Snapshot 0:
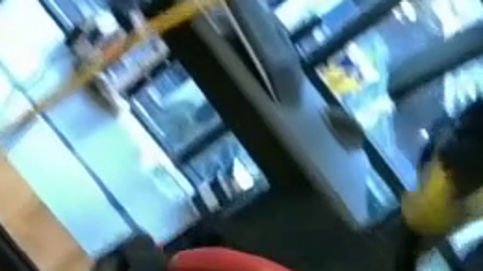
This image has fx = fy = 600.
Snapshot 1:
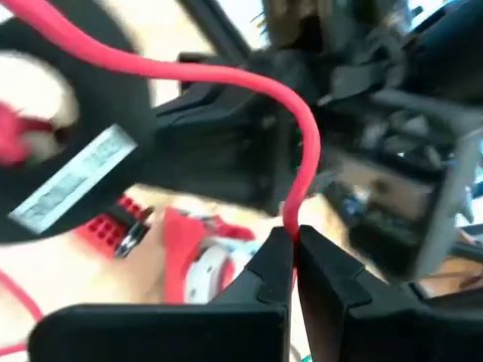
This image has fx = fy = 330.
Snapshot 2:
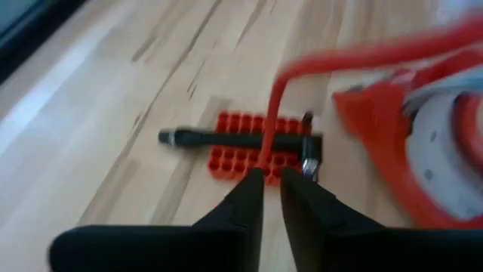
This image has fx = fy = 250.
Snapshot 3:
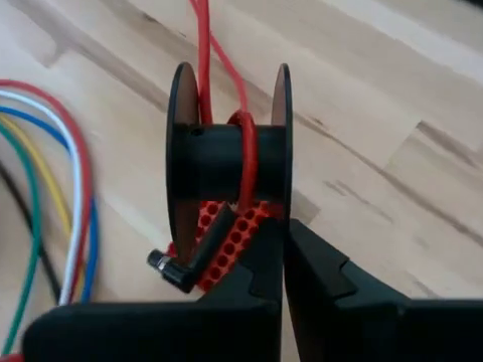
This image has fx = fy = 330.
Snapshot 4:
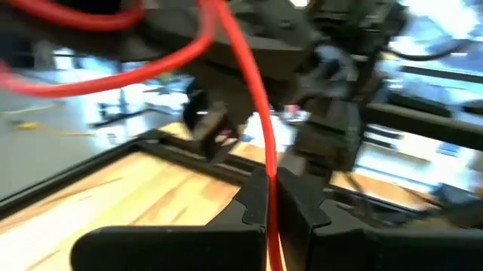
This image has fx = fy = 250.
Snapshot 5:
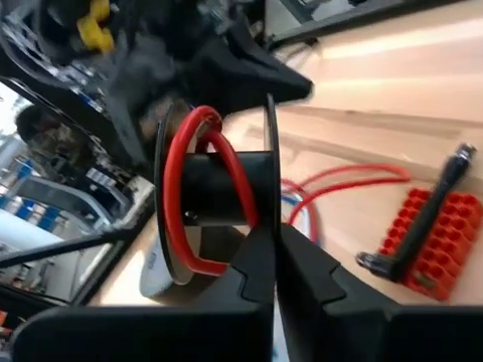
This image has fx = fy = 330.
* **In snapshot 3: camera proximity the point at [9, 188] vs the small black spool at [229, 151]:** the small black spool at [229, 151]
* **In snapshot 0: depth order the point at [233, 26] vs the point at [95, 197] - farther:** the point at [95, 197]
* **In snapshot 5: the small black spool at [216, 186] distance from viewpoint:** 0.114 m
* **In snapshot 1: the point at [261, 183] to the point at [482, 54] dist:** 0.113 m
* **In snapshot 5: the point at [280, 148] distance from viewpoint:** 0.432 m
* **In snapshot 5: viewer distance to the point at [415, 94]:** 0.297 m
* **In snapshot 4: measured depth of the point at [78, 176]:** 0.408 m
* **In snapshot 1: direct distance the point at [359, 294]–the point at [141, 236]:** 0.214 m
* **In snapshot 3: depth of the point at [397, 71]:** 0.220 m
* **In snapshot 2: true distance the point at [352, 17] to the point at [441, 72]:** 0.124 m
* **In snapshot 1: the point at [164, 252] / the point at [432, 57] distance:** 0.241 m
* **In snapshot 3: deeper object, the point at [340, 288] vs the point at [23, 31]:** the point at [23, 31]
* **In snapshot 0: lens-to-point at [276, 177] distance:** 0.830 m
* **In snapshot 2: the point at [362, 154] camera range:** 0.167 m
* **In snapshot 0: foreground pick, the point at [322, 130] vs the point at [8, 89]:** the point at [322, 130]
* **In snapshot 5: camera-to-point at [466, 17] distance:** 0.301 m
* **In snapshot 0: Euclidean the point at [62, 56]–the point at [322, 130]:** 2.270 m
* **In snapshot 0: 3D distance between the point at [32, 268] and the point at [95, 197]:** 1.912 m
